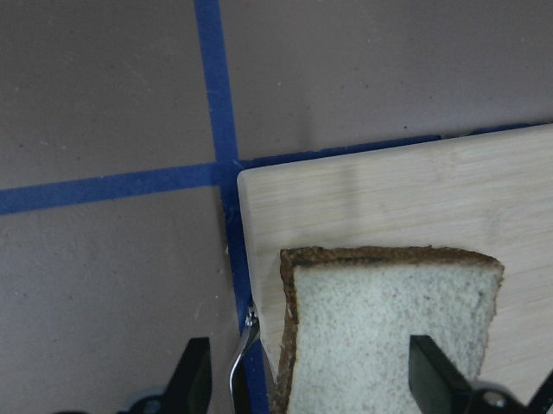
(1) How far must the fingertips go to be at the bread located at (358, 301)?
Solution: It's 0.033 m.
